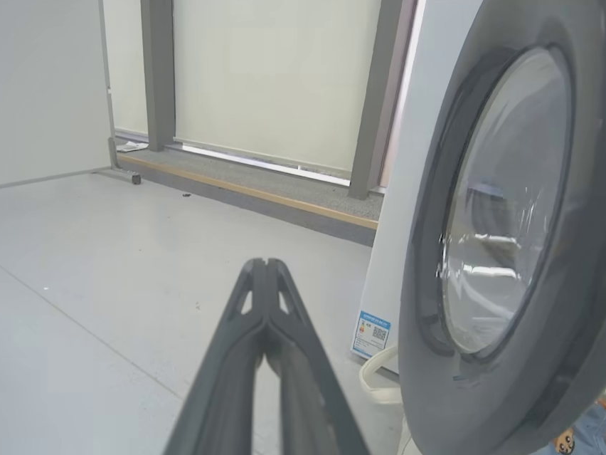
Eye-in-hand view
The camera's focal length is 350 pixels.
nearest to cam (the point at (530, 441)|the point at (304, 55)) - the point at (530, 441)
the point at (599, 50) → the point at (95, 144) length - 2.0 meters
range to the point at (18, 384) - 0.6 meters
